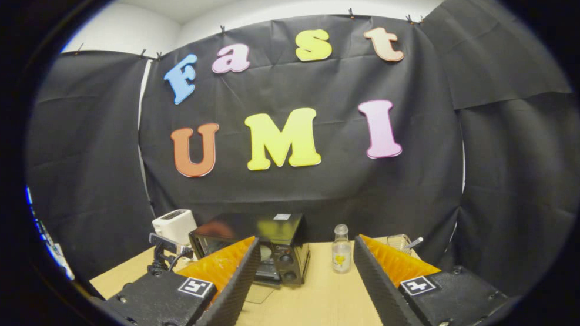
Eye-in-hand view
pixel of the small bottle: (x=341, y=249)
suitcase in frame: No.
